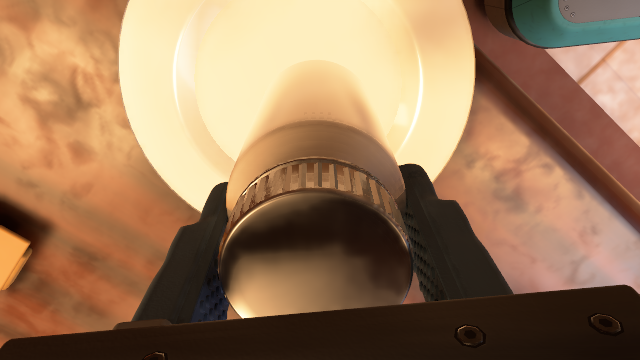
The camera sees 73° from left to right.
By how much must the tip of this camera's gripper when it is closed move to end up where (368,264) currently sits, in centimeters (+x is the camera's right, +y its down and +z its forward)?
(1.2, 1.4, -6.1)

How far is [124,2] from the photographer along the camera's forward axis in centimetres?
30.9

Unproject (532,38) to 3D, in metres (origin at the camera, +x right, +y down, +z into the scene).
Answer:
(0.417, -0.278, 0.854)

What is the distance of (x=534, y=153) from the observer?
0.363 metres

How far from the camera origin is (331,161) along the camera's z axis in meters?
0.110

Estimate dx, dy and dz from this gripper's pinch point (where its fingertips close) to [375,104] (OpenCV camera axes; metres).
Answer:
(0.043, -0.065, 0.174)

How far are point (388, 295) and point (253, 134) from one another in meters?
0.064

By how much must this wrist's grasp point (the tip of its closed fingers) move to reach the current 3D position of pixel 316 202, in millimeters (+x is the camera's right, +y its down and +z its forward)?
(-1, -1, -68)

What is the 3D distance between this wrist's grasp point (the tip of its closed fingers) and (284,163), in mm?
55

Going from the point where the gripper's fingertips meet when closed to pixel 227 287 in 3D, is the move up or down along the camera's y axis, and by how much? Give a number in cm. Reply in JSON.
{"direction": "down", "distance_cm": 2.0}

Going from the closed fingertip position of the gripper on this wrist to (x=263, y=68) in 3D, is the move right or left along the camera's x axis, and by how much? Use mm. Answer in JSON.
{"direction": "left", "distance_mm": 42}

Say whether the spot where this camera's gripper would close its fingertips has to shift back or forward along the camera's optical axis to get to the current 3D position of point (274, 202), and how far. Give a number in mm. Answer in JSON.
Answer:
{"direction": "back", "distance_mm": 68}

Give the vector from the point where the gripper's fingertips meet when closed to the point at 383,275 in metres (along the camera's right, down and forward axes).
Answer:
(0.016, 0.017, -0.059)

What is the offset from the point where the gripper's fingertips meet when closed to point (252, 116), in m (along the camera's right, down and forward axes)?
(-0.053, -0.056, 0.177)

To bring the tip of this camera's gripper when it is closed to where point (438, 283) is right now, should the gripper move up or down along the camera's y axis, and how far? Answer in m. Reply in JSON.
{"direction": "down", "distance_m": 0.018}

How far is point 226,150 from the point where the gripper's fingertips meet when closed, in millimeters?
206

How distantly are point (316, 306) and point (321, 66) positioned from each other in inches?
4.58

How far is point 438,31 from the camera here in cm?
30.4

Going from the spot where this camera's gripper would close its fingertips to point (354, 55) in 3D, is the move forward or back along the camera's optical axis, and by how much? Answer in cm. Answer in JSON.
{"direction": "forward", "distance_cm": 15.8}

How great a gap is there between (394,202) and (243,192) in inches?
1.57
